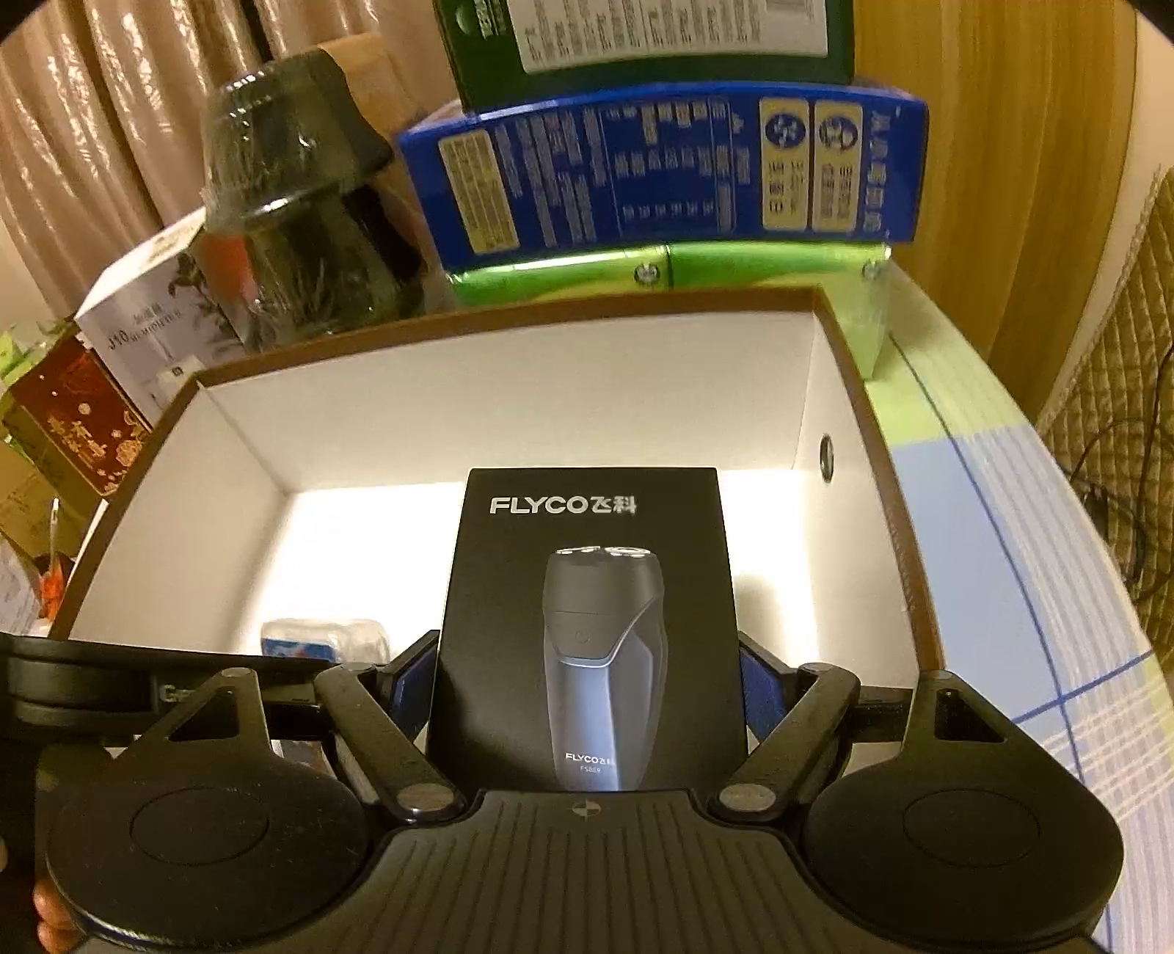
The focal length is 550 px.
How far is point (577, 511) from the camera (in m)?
0.144
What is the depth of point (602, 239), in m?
0.274
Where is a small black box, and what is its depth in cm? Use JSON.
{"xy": [588, 667], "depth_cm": 11.7}
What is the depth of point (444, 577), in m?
0.281
